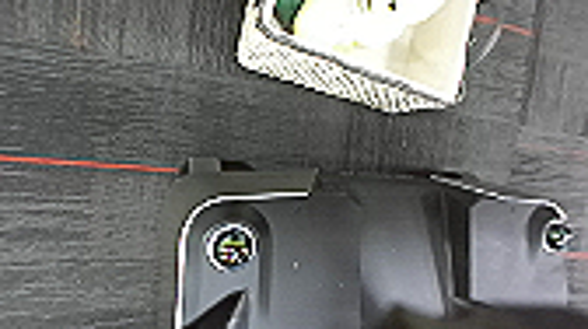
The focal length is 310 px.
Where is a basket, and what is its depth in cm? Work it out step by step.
Position in the image: (418, 85)
Edge pixels: (239, 56), (463, 56)
Size in pixels = 463 - 239 = 224 px
True size ≈ 40.6 cm
Depth = focal length * true size / size in pixels = 310 * 40.6 / 224 = 56.2 cm
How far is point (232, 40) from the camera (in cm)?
59.1
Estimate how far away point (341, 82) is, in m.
0.581
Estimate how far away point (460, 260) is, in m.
0.493
